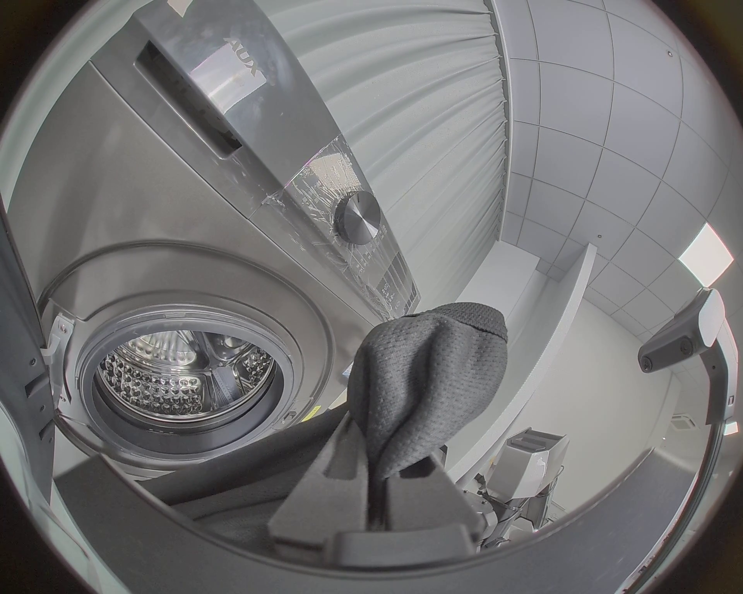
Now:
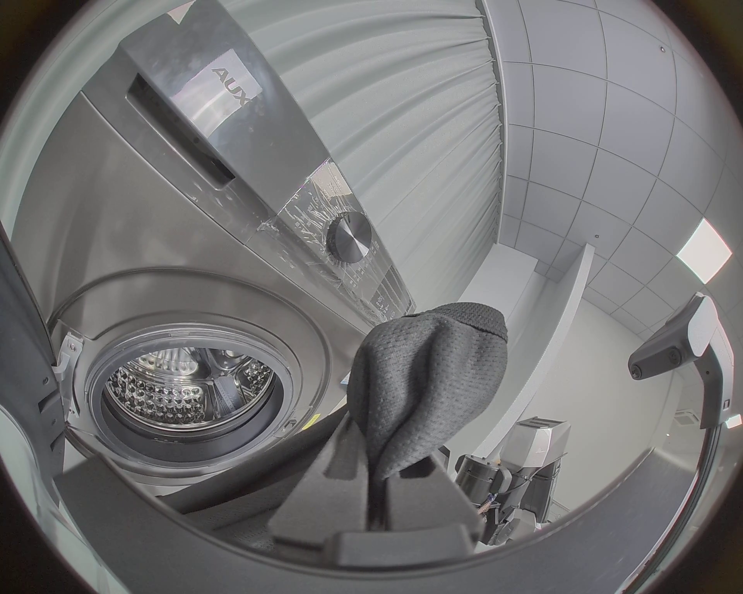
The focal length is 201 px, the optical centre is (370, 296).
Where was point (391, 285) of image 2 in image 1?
[397, 272]
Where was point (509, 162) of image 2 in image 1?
[513, 159]
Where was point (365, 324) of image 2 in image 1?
[370, 312]
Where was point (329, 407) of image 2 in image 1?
[330, 400]
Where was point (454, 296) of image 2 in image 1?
[454, 294]
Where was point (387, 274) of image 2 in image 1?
[394, 261]
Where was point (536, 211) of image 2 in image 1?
[539, 209]
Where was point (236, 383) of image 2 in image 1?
[234, 374]
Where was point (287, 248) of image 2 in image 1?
[293, 226]
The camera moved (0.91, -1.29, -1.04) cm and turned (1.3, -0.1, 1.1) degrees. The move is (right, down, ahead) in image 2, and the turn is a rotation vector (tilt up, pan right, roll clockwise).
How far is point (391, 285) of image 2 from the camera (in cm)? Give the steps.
Same point in image 1: (397, 272)
Lens distortion: small
Corrected for the turn = (397, 272) rotated by (-1.3, 0.1, -1.1) degrees = (397, 276)
Shift in y = 276 - 285 = -9 px, too small to triangulate
Depth ≈ 34.5 cm
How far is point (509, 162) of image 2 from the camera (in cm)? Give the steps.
Same point in image 1: (513, 159)
Lens distortion: too large to triangulate
Depth ≈ 161.0 cm
